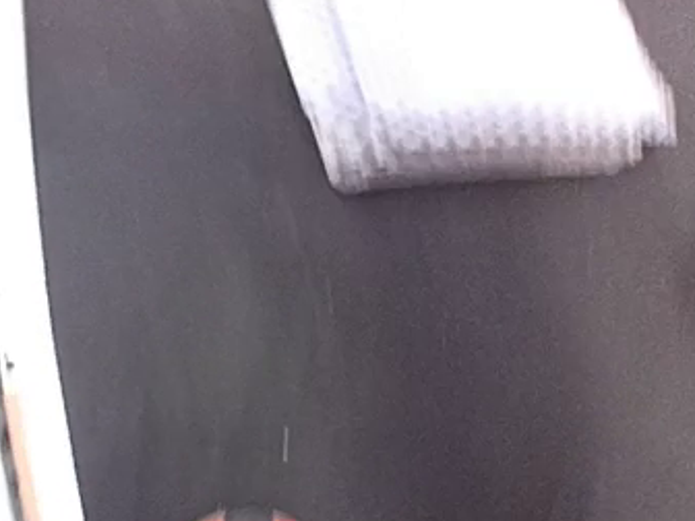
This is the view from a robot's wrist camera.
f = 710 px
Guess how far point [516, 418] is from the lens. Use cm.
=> Close to 16.9 cm.
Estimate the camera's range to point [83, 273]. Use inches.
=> Roughly 6.0 in.
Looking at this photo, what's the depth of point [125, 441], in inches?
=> 5.7 in.
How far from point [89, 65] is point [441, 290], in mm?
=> About 103 mm apart.
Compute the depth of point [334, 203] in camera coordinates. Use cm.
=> It's roughly 16.9 cm from the lens.
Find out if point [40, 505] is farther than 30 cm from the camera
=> No.
